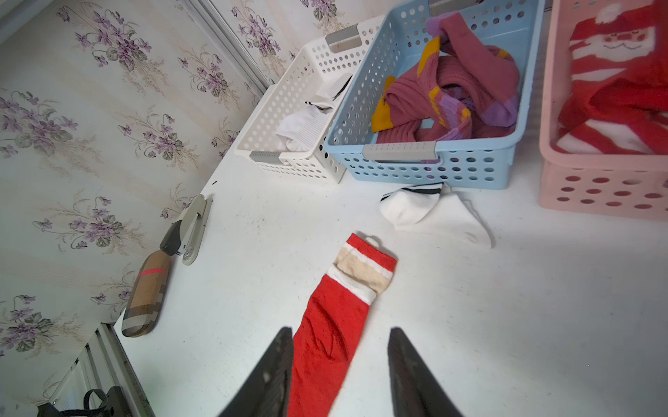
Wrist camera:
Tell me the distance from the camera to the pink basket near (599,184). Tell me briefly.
Around 17 cm.
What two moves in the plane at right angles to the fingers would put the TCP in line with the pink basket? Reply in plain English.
19 cm to the right and 2 cm up in the gripper frame.
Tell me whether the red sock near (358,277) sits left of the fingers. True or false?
False
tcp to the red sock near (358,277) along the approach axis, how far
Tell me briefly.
Approximately 15 cm.
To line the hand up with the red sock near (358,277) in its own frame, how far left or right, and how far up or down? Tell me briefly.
Go 3 cm to the right and 11 cm down.
